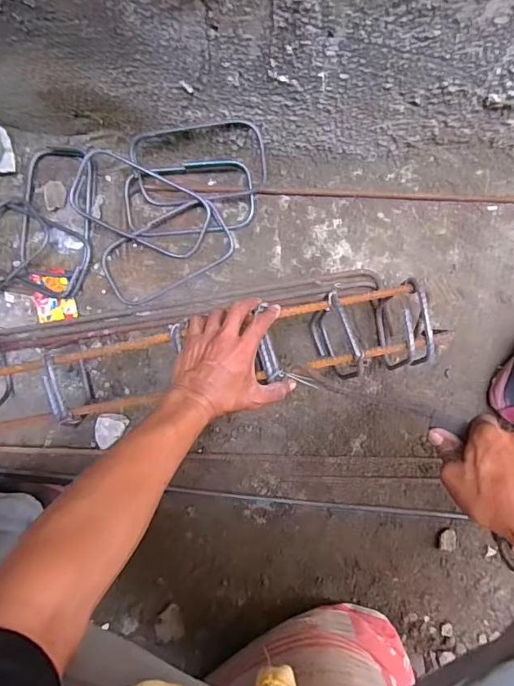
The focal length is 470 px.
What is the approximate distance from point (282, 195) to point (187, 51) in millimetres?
270

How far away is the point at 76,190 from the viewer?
73.6cm

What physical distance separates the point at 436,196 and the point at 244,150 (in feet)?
1.106

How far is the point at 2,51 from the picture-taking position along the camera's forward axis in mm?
615

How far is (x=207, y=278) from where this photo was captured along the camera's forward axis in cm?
76.2

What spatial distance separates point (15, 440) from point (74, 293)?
0.277 metres

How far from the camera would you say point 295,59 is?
0.575m

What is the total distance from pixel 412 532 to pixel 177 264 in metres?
0.574

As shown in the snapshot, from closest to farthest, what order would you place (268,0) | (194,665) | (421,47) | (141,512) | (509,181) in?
(141,512), (268,0), (421,47), (194,665), (509,181)

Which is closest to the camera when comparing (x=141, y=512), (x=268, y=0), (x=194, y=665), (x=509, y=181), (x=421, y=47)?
(x=141, y=512)

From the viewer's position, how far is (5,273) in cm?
78.3

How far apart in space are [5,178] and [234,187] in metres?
0.376

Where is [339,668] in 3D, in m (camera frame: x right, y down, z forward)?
(0.103, 0.405, 0.575)

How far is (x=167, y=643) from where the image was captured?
2.306 ft

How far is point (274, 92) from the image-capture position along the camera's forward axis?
0.635 meters

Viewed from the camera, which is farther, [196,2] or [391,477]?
[391,477]

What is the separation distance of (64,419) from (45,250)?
13.01 inches

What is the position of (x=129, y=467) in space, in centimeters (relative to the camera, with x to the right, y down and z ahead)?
(-10.8, 10.5, 39.5)

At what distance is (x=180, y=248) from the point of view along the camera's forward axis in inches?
30.43

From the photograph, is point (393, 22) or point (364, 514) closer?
point (393, 22)

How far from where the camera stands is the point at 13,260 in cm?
77.2

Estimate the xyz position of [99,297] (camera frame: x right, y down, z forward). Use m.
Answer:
(-0.256, -0.074, 0.766)

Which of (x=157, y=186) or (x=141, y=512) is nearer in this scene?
(x=141, y=512)
